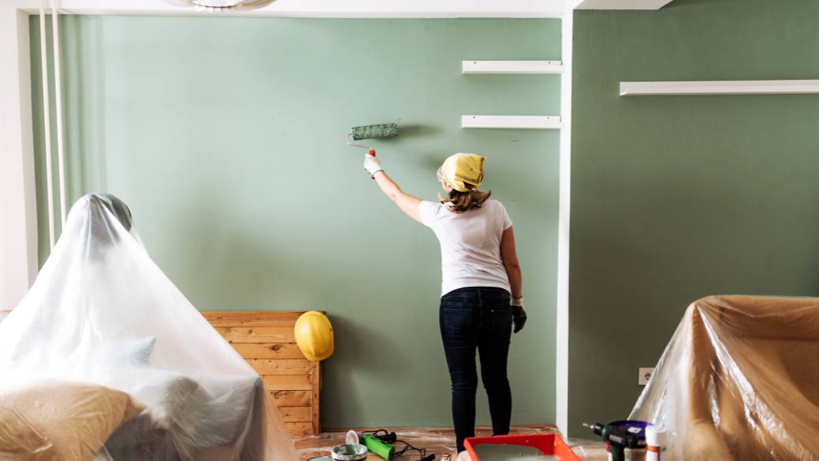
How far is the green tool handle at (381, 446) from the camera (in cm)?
270.9
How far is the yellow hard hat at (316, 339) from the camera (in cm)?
284.4
